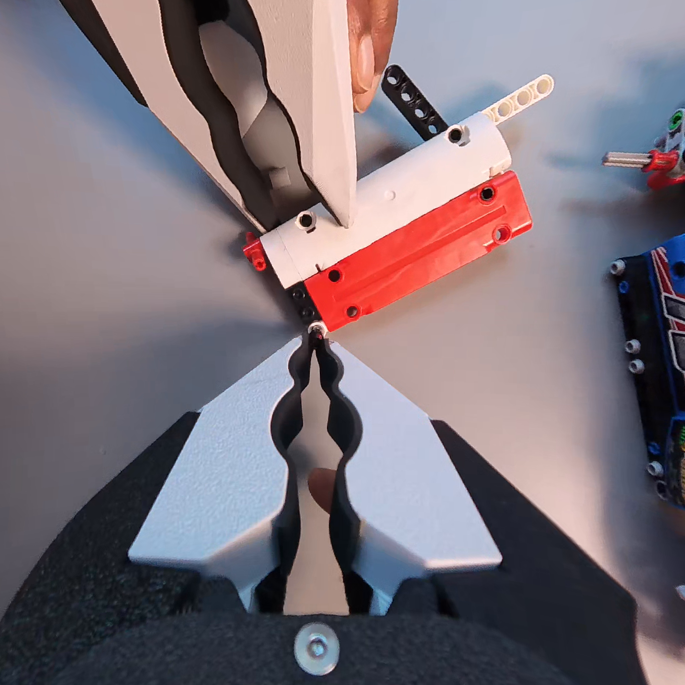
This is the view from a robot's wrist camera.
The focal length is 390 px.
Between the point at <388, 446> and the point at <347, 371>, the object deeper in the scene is the point at <347, 371>.
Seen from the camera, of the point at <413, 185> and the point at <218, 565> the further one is the point at <413, 185>.
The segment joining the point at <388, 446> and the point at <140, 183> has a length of 0.17 metres.
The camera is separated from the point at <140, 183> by 0.18 metres.
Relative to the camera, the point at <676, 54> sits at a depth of 0.18 metres.
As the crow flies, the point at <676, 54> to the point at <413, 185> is 0.13 metres.
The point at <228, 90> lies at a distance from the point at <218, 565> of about 0.17 metres.
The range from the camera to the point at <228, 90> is 0.16 metres.
